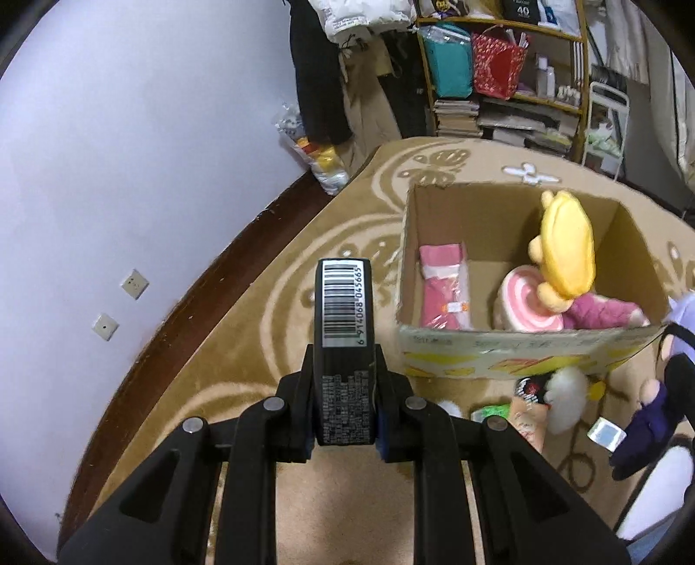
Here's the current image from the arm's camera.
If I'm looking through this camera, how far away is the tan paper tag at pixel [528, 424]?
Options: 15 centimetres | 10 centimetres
15 centimetres
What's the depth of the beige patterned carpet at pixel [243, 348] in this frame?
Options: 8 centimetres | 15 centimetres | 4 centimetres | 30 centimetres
30 centimetres
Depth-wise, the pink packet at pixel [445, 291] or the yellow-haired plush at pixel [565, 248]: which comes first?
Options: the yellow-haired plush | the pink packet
the yellow-haired plush
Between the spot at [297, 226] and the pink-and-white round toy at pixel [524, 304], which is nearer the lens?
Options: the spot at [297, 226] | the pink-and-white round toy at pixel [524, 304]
the pink-and-white round toy at pixel [524, 304]
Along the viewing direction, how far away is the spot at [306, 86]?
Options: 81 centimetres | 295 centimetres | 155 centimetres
81 centimetres
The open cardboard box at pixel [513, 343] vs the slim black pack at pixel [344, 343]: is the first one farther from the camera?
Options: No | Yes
Yes
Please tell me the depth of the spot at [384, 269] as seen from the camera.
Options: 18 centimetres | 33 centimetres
33 centimetres
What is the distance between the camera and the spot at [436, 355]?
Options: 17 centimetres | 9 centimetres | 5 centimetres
17 centimetres
